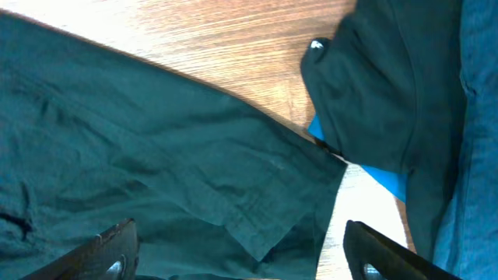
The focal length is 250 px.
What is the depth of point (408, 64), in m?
0.244
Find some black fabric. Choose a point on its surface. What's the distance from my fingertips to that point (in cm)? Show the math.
Where the fingertips would meet: at (246, 231), depth ≈ 9.5 cm
Black fabric: at (381, 71), depth ≈ 24.4 cm
Ahead = object depth − fingertip depth = 24.4 − 9.5 = 14.9 cm
Right of the fingertips ≈ 13.1 cm
Down from the fingertips ≈ -10.1 cm
Distance = √(ahead² + right² + down²) = √(14.9² + 13.1² + (-10.1)²) = 22.3 cm
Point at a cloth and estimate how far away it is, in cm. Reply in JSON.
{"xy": [130, 144], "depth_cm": 28.1}
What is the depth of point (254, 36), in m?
0.263
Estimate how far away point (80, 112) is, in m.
0.277
